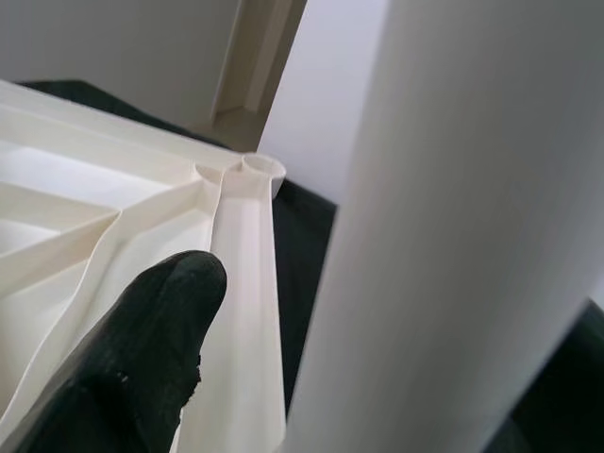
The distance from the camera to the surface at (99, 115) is thirty-six centimetres.
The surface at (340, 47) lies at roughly forty-two centimetres from the camera.
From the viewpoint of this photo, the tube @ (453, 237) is seven centimetres away.
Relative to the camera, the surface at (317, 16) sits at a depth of forty-one centimetres.
